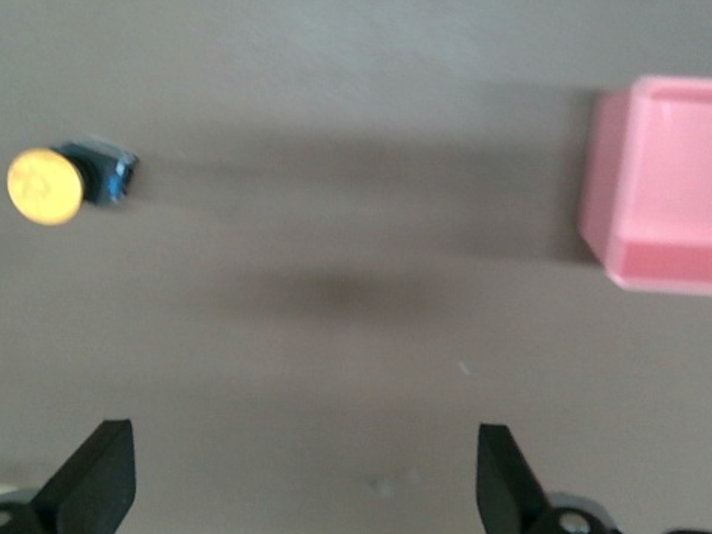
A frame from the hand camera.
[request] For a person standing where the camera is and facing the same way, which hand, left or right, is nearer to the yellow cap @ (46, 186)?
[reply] Left.
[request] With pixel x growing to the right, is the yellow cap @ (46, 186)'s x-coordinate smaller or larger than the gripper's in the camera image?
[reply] Smaller.
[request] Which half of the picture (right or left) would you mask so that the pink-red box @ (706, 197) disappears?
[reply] Right.
